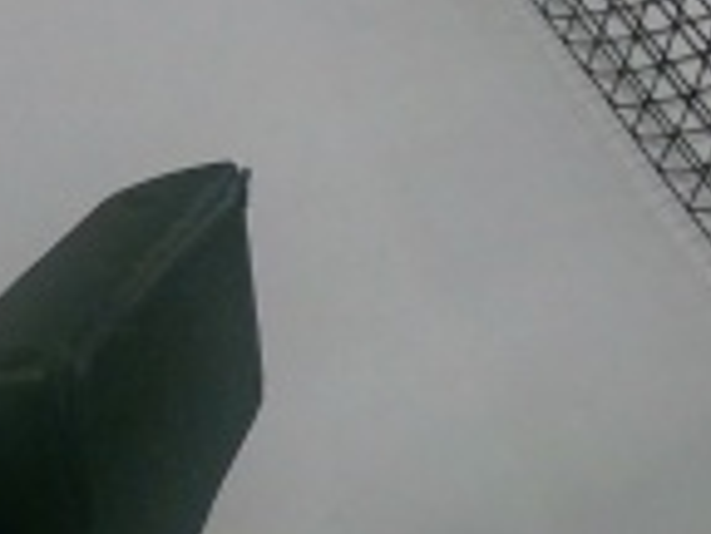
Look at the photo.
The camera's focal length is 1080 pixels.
Input: Now find how far pixel x=2, y=521 is from pixel x=476, y=51. (in centimeters) Roughly is fine. Just the number.
Output: 24
Input: distance camera pixel x=629, y=358
(in centimeters) Roughly is fine. Just the number.
Output: 23
Input: What's the distance between pixel x=629, y=358 and pixel x=357, y=66 in centimeters? Roughly is fine. Just the number.
Output: 12
Input: How far into the scene is pixel x=377, y=160, counting from the camera in centimeters? Roughly is fine. Just the number.
Output: 27
Input: How far is pixel x=377, y=160 to pixel x=249, y=51 in centimeters? Roughly is fine. Just the number.
Output: 6
Input: How far off is pixel x=2, y=521 from whoever took this picture in centimeters? Roughly is fine. Just the number.
Output: 8
